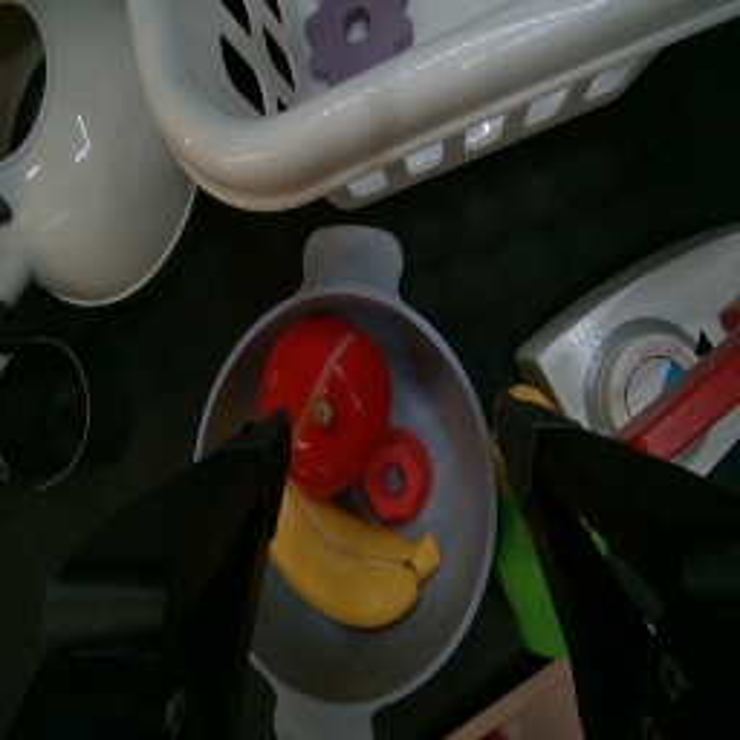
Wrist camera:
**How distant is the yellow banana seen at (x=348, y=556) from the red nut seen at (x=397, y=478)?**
4.4 centimeters

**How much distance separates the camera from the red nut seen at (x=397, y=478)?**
26.9 centimeters

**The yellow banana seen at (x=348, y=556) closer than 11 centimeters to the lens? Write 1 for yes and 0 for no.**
0

